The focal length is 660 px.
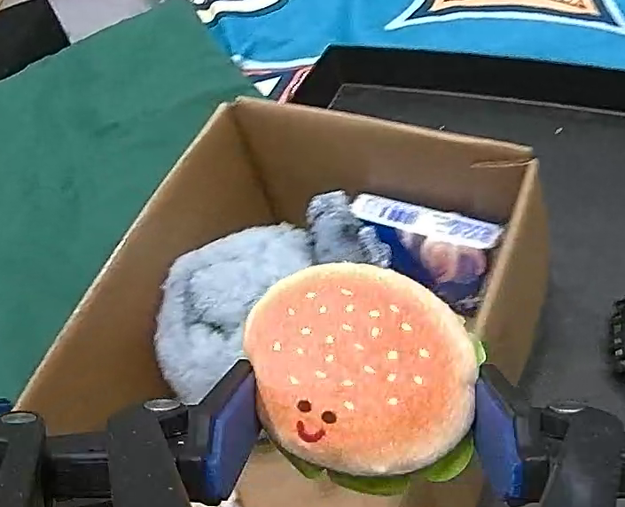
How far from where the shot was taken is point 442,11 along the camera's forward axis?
1.510 ft

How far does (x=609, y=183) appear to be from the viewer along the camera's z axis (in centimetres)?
32.9

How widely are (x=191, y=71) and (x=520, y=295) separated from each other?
1.116ft

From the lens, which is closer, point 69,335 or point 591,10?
point 69,335

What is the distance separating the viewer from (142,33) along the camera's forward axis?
0.540 meters

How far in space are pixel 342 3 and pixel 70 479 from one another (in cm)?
46.0

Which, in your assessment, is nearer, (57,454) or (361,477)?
(57,454)

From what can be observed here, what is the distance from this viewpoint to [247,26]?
0.507 m

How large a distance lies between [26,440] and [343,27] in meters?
0.436

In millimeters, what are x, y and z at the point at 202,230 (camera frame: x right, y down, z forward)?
(-50, -10, 298)

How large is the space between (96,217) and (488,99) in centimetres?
26.2

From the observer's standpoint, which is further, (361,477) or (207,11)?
(207,11)

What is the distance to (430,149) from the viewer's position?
0.847 ft

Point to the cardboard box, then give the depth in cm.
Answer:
(99,332), 25.2 cm

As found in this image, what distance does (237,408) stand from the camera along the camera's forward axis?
0.113 m

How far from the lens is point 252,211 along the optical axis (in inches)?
13.01

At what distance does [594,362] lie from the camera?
0.907 ft

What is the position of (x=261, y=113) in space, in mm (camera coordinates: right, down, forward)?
(-23, -62, 290)

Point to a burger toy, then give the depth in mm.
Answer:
(361, 386), 120 mm
